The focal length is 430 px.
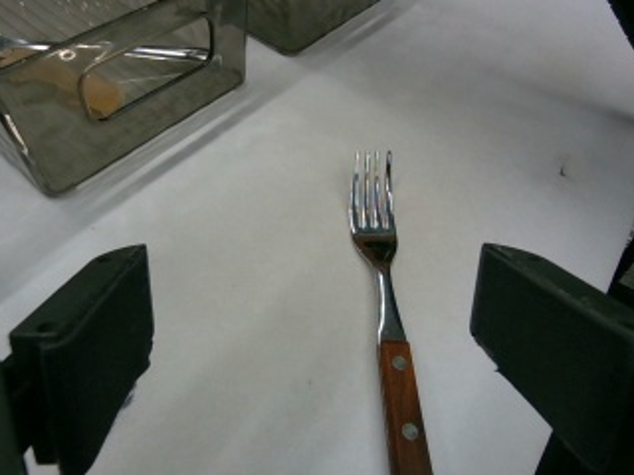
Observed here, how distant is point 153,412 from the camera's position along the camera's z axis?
16.5 cm

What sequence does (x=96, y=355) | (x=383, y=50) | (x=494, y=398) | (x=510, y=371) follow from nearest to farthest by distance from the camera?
(x=96, y=355), (x=510, y=371), (x=494, y=398), (x=383, y=50)

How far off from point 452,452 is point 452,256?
3.74 inches

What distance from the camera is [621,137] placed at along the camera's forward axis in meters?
0.309

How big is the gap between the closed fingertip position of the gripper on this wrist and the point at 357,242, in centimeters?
11.3

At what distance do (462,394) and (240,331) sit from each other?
0.325 ft

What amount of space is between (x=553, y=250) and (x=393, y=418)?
0.137 meters

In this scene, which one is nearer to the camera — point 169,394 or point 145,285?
point 145,285

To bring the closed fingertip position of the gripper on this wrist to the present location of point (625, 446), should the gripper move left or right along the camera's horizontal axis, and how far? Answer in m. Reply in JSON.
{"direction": "right", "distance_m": 0.047}

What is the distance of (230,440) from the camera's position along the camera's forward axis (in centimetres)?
16.4

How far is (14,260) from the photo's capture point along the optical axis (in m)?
0.192

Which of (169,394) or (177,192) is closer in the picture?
(169,394)

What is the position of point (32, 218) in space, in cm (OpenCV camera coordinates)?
(-14.5, -1.0, 20.6)

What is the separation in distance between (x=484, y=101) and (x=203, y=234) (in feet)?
0.726

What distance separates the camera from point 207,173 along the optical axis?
240 millimetres

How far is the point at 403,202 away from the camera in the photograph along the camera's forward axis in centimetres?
24.7

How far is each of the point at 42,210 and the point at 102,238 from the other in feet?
0.123

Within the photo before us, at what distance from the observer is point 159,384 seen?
0.562 ft

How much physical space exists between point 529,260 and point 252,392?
12.4 centimetres

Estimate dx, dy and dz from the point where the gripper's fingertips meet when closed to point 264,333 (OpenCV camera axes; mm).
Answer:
(-23, 35, 77)

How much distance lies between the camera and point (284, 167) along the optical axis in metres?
0.251

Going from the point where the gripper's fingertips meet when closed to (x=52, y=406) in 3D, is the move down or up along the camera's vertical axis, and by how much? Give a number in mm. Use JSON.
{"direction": "down", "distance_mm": 18}

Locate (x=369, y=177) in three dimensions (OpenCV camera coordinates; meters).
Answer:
(0.030, -0.035, 0.255)

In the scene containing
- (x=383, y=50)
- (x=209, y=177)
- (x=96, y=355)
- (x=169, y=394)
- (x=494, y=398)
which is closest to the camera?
(x=96, y=355)

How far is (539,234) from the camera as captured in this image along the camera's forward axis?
24.8 cm

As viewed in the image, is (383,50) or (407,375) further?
(383,50)

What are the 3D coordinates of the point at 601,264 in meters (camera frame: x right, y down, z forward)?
(0.150, 0.014, 0.241)
